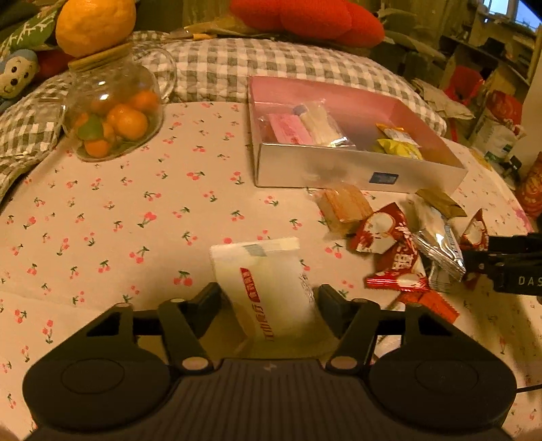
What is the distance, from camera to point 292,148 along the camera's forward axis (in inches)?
7.76

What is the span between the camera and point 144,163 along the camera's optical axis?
243 millimetres

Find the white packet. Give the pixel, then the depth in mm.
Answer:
[267, 281], 156 mm

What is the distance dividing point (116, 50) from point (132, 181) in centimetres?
15.1

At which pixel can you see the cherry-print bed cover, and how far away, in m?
(142,210), 0.203 m

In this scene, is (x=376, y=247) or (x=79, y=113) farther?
(x=79, y=113)

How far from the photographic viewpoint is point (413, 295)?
6.27 inches

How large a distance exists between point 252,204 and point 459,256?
17.6 cm

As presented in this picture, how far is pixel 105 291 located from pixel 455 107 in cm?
144.4

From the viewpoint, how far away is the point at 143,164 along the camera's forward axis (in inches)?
9.51

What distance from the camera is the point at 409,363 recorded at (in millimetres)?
53

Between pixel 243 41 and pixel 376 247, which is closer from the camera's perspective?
pixel 376 247

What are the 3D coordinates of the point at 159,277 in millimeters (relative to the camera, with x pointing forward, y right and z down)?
(166, -78, 34)

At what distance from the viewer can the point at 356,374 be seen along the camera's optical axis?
5.6 centimetres

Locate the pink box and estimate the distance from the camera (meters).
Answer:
(352, 169), 0.219 meters

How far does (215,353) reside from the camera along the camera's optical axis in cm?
13.7

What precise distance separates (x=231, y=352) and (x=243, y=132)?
24.8 centimetres

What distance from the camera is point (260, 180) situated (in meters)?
0.222

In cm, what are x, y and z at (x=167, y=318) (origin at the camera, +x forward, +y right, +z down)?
(8.2, -3.7, 3.2)

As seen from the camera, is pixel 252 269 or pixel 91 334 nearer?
pixel 91 334
